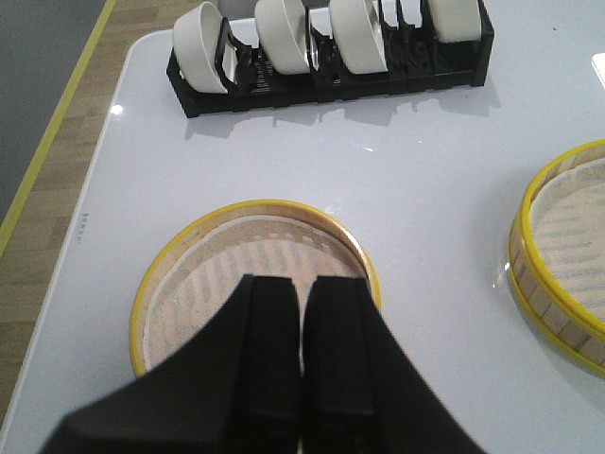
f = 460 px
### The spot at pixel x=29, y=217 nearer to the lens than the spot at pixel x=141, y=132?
No

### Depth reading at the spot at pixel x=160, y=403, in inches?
2.7

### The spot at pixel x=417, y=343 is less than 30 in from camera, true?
Yes

